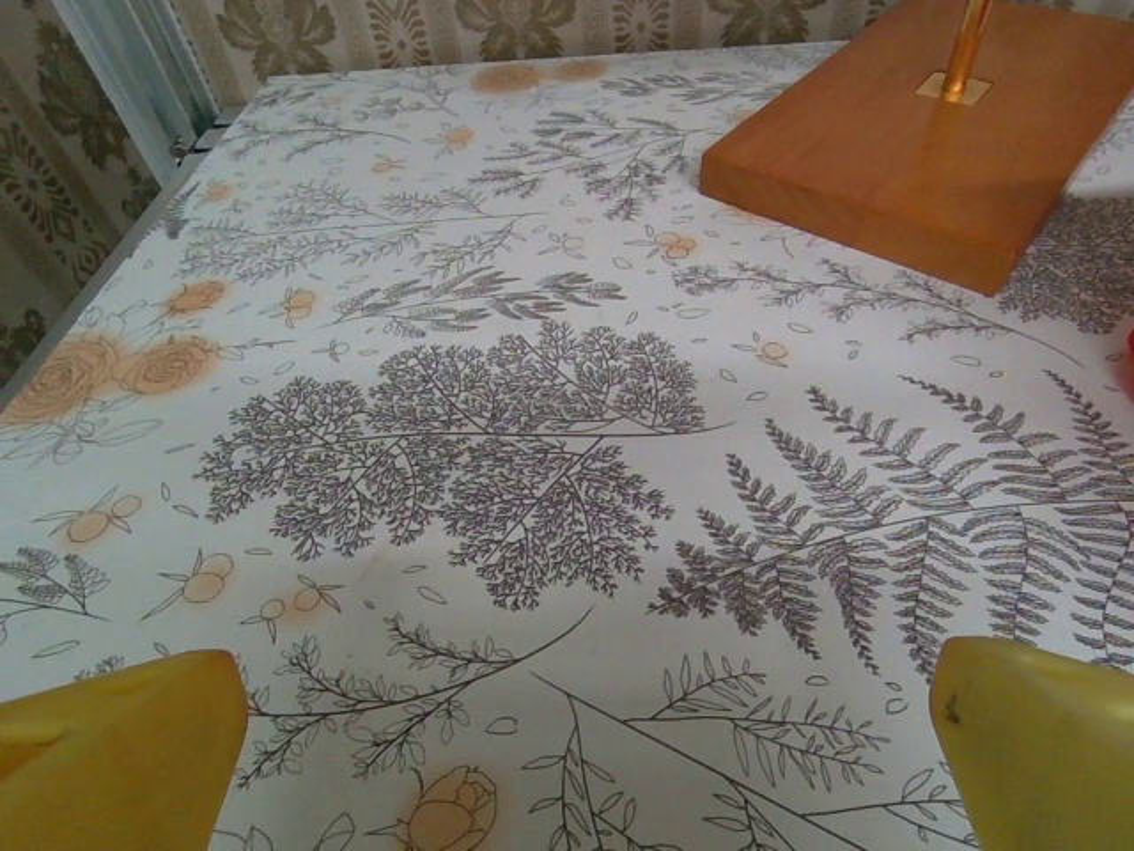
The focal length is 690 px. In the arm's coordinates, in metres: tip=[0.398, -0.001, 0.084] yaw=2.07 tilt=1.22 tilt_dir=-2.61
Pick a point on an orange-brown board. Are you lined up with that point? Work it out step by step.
Orange-brown board: pixel (922, 124)
Going straight down, the gripper lands at: (609, 815)
Error right in the picture ≈ 0.138 m
Error up in the picture ≈ 0.243 m
Picture right, in the arm's axes = (cos(yaw), sin(yaw)) = (cos(2.07), sin(2.07)) = (-0.479, 0.878)
Picture up, in the arm's axes = (-sin(yaw), cos(yaw)) = (-0.878, -0.479)
Move = error right · picture right + error up · picture up = 0.138 · (-0.479, 0.878) + 0.243 · (-0.878, -0.479) = (-0.279, 0.005) m
New position = tip + move = (0.398, -0.001) + (-0.279, 0.005) = (0.119, 0.004) m
Length of the move = √((-0.279)² + 0.005²) = 0.279 m
Lined up (within 0.02 m)? 0.279 ≥ 0.02, so no
